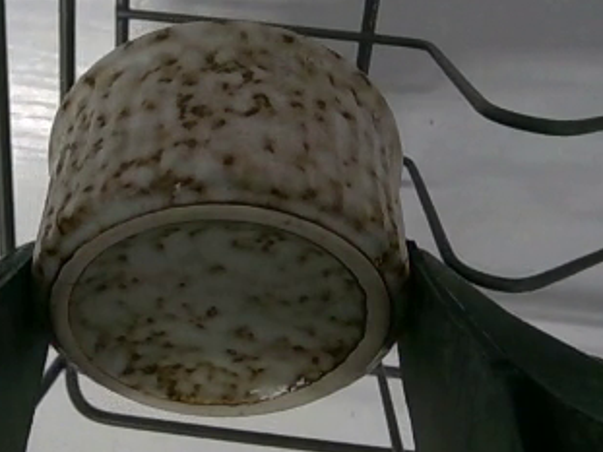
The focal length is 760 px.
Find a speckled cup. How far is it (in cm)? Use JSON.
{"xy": [220, 262], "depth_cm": 12.3}
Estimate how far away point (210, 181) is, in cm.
11.3
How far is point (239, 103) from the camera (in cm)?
12.3
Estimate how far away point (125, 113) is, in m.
0.13
